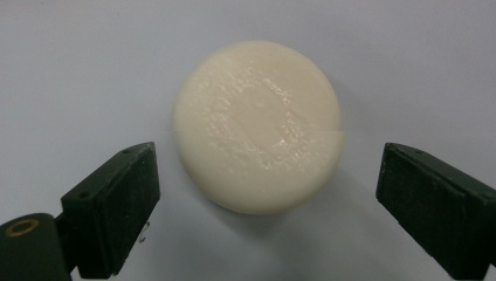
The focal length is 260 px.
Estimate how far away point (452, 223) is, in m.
0.062
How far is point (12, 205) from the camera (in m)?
0.120
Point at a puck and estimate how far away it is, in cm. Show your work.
Position in the image: (257, 125)
Opposite edges: (220, 51), (296, 204)
Size in pixels = sqrt((296 - 220)**2 + (204 - 51)**2) = 171 px
True size ~ 6.2 cm
Depth = focal length * true size / size in pixels = 260 * 6.2 / 171 = 9.4 cm
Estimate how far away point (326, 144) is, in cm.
8.9
